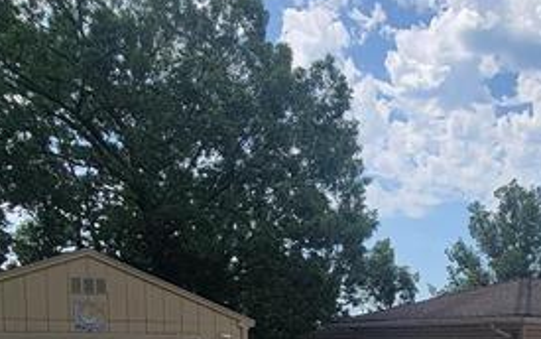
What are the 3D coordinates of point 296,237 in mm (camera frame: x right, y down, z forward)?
(676, 1846, 19288)

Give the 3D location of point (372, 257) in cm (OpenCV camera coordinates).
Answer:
(334, 288, 2342)

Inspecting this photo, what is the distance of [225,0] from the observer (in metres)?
19.2

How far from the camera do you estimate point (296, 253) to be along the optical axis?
19411 mm

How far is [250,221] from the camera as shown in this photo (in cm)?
1899

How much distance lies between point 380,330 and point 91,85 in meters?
9.53

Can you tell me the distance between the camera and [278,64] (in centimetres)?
1926

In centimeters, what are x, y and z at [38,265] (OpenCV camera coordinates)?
(-282, 116, 846)

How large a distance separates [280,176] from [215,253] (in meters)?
2.80

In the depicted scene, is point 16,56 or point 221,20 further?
point 221,20

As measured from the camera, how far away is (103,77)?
17394 mm

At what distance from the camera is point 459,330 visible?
15867mm

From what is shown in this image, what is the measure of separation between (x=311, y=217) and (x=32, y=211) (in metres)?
7.29

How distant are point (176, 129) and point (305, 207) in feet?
13.5

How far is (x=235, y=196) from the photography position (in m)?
19.0

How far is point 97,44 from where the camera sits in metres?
17.1

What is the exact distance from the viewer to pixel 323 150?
1995 centimetres

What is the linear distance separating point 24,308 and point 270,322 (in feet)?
38.5

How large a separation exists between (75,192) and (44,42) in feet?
12.1

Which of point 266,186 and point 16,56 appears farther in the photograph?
point 266,186
